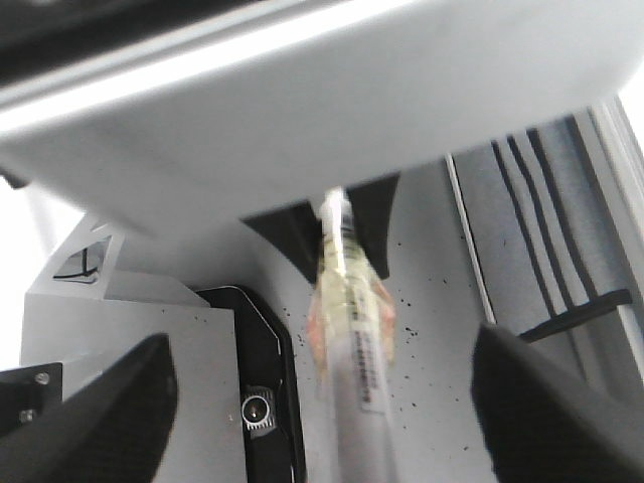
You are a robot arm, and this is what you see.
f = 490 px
> please estimate depth for the surface at x=423, y=113
Give it in centimetres.
6.5
> Measure how much further back the surface at x=622, y=252 is relative to the surface at x=349, y=125. Give it in centimetres.
30.8
> Which one is more in the foreground, the surface at x=560, y=436 or the surface at x=92, y=17?
surface at x=92, y=17
